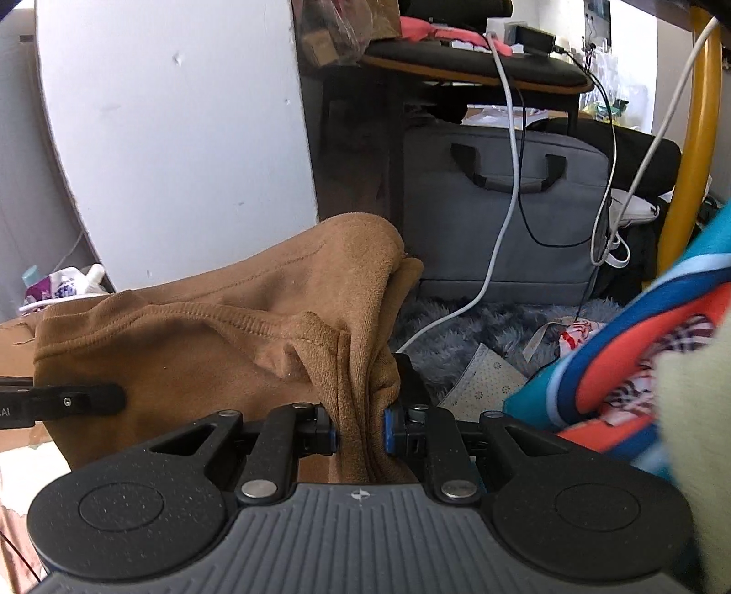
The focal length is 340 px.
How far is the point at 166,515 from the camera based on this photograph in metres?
0.047

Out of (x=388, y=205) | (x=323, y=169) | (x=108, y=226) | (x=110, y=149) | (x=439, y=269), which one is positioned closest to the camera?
(x=110, y=149)

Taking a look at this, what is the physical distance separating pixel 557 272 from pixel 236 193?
0.520m

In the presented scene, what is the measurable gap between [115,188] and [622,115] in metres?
2.005

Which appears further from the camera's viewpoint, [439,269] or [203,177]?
[439,269]

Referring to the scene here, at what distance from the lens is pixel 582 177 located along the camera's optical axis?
0.451 metres

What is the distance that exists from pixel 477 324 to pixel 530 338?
9.2cm

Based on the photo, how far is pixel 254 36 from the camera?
204mm

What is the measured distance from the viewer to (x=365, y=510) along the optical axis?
0.055 m

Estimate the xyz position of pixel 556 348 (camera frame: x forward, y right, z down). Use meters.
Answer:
(0.488, 0.311, 0.057)

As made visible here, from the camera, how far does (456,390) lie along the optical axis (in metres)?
0.442

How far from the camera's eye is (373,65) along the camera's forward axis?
0.316 meters

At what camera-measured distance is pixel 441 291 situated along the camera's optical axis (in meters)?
0.580

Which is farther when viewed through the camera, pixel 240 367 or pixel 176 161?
pixel 176 161

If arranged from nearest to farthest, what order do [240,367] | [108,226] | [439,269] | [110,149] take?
[240,367] → [110,149] → [108,226] → [439,269]

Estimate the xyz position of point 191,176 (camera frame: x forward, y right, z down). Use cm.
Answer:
(27.1, -15.9, -12.6)

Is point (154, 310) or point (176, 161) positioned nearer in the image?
point (154, 310)

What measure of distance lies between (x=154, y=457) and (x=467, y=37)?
571 mm

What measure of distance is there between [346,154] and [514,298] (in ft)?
1.410

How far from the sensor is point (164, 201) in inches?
10.90

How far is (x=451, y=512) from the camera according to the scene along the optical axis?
5.4 cm

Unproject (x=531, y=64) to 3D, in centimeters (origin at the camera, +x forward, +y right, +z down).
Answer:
(37.0, 25.6, -37.8)

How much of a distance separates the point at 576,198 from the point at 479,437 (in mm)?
545
